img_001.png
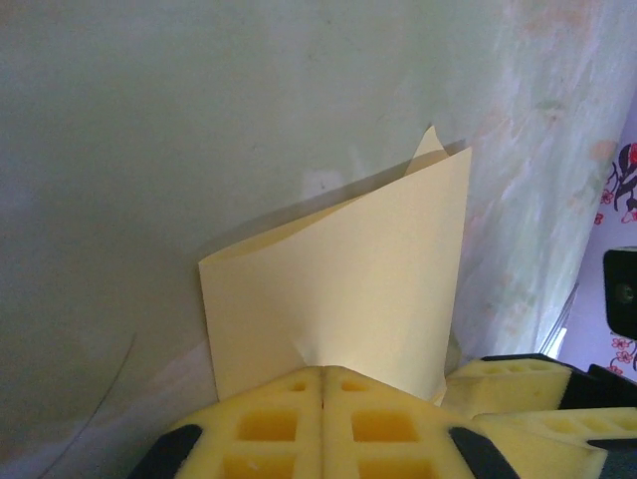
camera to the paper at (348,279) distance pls 9.3 cm
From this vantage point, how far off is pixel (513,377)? 17.8 cm
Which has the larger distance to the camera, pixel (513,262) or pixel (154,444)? pixel (513,262)
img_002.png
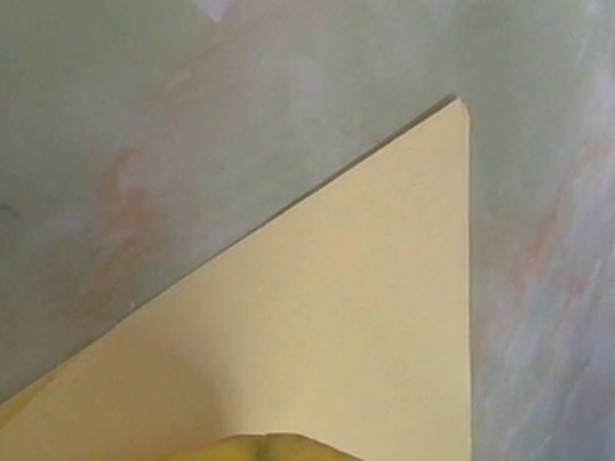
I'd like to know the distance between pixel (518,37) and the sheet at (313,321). 6.8 cm
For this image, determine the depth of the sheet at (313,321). 10.7 cm
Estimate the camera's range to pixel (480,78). 13.2 cm
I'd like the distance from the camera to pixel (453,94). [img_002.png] 12.6 cm
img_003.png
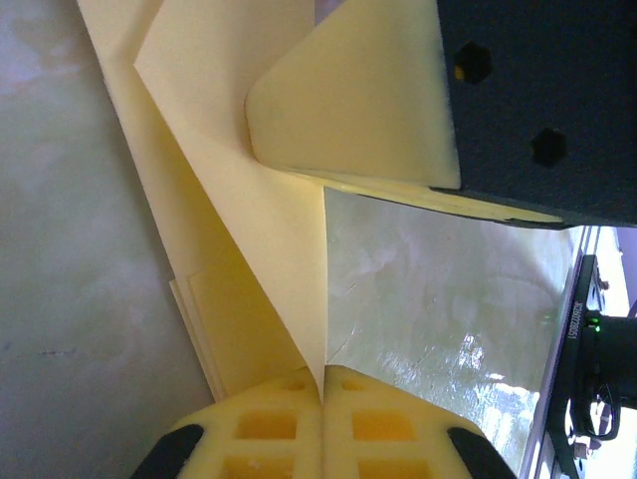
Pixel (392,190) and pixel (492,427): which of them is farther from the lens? pixel (492,427)
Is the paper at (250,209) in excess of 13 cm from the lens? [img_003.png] no
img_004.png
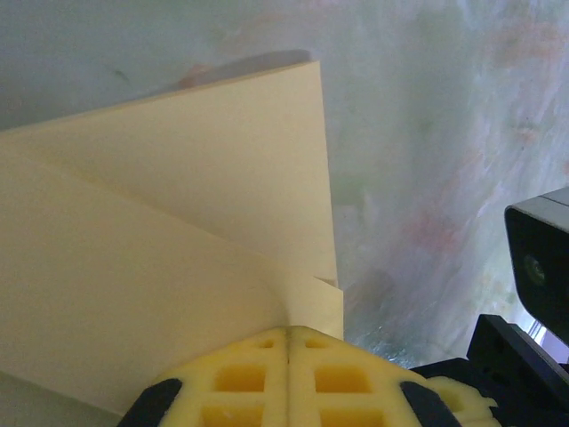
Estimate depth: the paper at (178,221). 6.3 cm
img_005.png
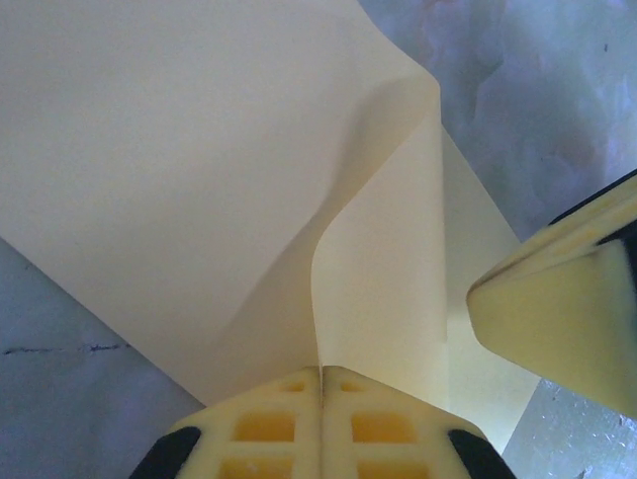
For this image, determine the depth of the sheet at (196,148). 8.5 cm
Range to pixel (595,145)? 15.8 cm
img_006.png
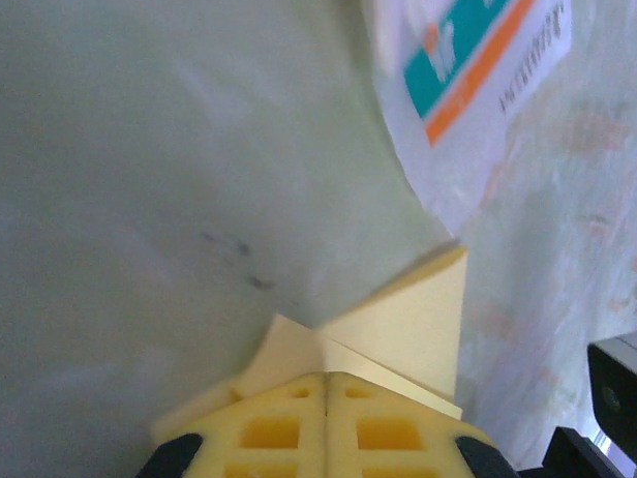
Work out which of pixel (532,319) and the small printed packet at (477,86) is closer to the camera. the small printed packet at (477,86)
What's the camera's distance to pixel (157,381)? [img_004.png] 6.5 cm
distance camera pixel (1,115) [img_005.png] 7.0 cm
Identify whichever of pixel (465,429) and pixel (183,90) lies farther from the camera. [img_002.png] pixel (465,429)
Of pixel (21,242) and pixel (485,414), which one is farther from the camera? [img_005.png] pixel (485,414)
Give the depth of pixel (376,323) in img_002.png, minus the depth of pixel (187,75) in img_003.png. 4.4 cm
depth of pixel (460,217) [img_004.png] 16.8 cm
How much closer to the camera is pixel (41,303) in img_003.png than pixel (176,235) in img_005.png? 2.1 cm
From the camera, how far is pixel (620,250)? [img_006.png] 31.4 cm
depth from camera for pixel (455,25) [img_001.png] 9.9 cm
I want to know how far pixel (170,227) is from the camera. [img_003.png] 7.7 cm
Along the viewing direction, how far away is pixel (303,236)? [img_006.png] 8.0 cm
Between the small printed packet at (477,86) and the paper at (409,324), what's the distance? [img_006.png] 6.6 cm
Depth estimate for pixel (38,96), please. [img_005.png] 7.2 cm
